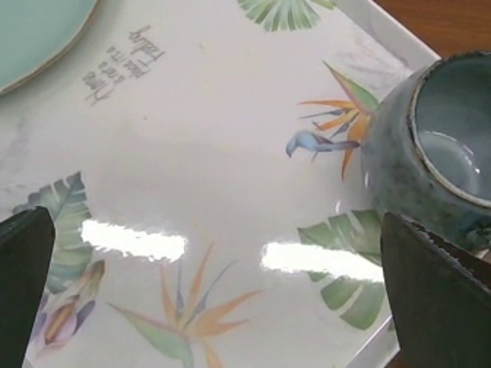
(1) Hooking the grey mug @ (468, 149) and towing it leftward across the picture would take it which way, toward the centre or away from the centre?
Solution: toward the centre
(2) To bring the grey mug @ (468, 149) and the gripper together by moving only the grey mug @ (468, 149), which way should it go in the camera view: right or left?
Solution: left
